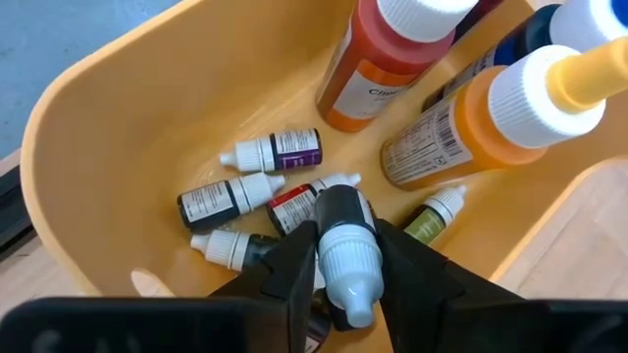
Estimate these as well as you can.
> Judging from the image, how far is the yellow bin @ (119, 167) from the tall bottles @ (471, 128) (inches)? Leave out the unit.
4.7
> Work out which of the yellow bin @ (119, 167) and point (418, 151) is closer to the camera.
yellow bin @ (119, 167)
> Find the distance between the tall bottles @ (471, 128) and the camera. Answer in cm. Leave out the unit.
10.2
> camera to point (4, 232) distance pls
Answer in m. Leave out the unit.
0.128
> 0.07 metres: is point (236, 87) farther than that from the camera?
Yes.
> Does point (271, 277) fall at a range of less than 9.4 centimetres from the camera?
Yes.
